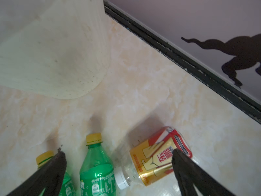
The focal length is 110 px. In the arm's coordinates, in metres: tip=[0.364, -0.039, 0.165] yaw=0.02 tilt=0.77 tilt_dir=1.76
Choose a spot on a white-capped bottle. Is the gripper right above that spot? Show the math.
White-capped bottle: pixel (156, 163)
Where the gripper would land: (128, 139)
Offset right in the image ≈ 0.047 m
Offset up in the image ≈ -0.029 m
Image right, in the arm's axes = (cos(yaw), sin(yaw)) = (cos(0.02), sin(0.02)) = (1.000, 0.020)
Image up, in the arm's axes = (-sin(yaw), cos(yaw)) = (-0.020, 1.000)
Move = offset right * image right + offset up * image up = 0.047 * (1.000, 0.020) + (-0.029) * (-0.020, 1.000) = (0.048, -0.028) m
New position = tip + move = (0.364, -0.039) + (0.048, -0.028) = (0.412, -0.067) m
Length of the move = sqrt(0.048^2 + (-0.028)^2) = 0.056 m
Lined up (within 0.02 m)? 0.056 >= 0.02, so no
